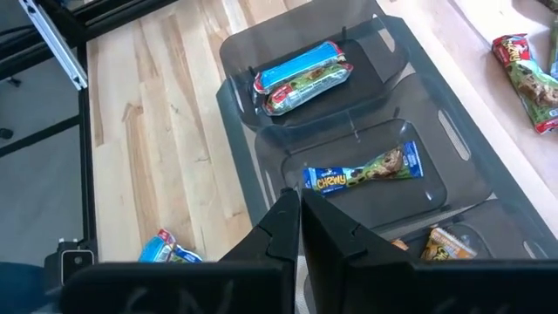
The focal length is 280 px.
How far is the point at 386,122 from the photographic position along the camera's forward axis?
1.164 feet

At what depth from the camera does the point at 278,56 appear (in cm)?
41.4

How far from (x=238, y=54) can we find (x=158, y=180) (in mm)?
208

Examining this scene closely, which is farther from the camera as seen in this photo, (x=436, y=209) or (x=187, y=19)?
(x=187, y=19)

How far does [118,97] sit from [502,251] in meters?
0.566

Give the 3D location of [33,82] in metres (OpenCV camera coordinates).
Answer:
(-1.573, -0.467, 1.817)

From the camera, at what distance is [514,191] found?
303 millimetres

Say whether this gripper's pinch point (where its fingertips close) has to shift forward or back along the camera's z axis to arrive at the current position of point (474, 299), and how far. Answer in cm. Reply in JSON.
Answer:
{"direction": "back", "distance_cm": 7.3}

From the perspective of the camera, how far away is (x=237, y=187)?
0.374m

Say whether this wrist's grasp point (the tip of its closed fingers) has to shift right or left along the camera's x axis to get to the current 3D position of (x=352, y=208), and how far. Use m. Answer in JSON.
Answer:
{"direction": "right", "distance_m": 0.075}

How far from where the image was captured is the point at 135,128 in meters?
0.444

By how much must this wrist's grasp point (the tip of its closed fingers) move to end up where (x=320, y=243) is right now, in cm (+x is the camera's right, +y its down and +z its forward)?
(0.1, 0.6, -3.1)

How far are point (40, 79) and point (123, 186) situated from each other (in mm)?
1978

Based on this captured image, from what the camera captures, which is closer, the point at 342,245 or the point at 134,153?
the point at 342,245

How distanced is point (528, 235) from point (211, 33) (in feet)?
1.652

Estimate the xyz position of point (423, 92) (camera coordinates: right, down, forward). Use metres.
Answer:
(0.154, -0.066, 0.299)

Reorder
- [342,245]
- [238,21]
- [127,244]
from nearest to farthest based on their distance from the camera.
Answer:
[342,245]
[127,244]
[238,21]

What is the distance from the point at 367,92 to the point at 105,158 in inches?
15.70

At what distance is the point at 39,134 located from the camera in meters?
1.642

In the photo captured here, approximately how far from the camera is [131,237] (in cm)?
38.1

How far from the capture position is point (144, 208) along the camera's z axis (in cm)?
39.2

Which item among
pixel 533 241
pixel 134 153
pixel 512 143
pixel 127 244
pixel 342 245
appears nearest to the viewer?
pixel 342 245

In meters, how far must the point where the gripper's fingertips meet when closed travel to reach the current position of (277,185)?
0.247

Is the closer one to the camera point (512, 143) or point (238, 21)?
point (512, 143)

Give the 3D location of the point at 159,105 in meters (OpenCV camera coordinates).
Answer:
(-0.188, -0.079, 0.450)

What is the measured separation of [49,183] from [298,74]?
1689 mm

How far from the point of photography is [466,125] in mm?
338
